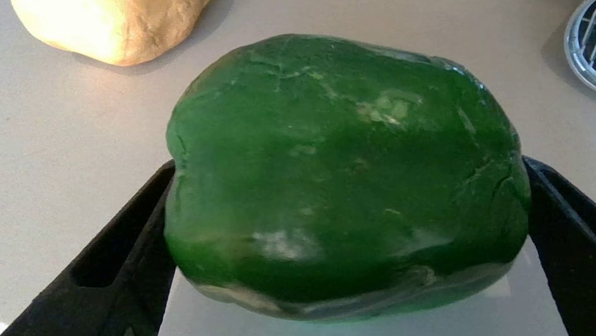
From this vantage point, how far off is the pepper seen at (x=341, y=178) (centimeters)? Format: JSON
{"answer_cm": 7.4}
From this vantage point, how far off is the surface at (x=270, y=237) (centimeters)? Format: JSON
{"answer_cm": 7.3}
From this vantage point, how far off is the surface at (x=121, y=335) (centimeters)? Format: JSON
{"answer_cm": 7.6}
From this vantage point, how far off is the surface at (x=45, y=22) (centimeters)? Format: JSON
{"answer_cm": 17.2}
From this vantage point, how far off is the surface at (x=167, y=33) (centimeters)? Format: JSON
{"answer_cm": 18.5}
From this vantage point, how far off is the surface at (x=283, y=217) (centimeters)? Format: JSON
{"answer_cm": 7.3}
